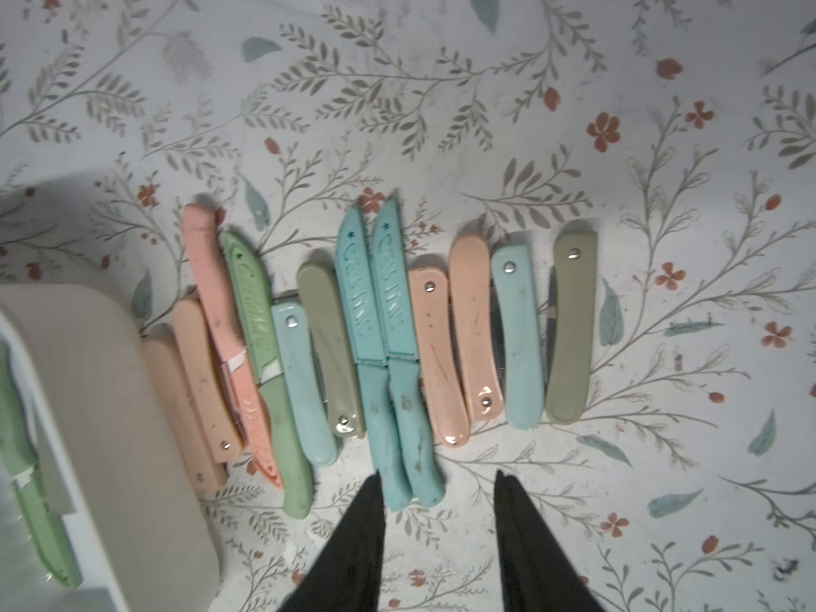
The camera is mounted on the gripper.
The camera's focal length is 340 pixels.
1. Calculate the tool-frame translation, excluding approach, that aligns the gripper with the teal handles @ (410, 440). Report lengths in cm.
left: 2.1, down: 7.1
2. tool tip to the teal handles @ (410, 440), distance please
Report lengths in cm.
11.1
